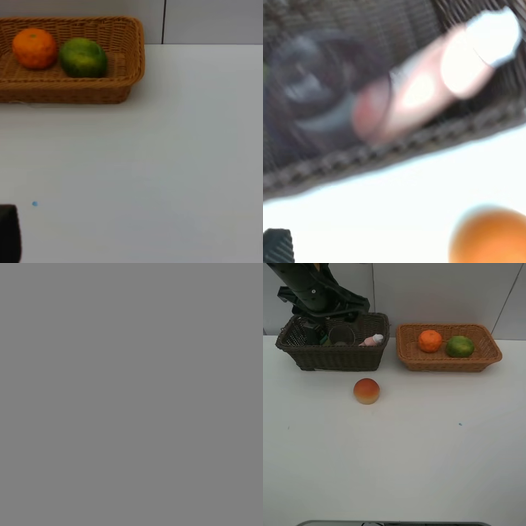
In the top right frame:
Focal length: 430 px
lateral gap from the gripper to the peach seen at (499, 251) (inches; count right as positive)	1.6
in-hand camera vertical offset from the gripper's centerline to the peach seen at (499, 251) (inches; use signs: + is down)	3.4
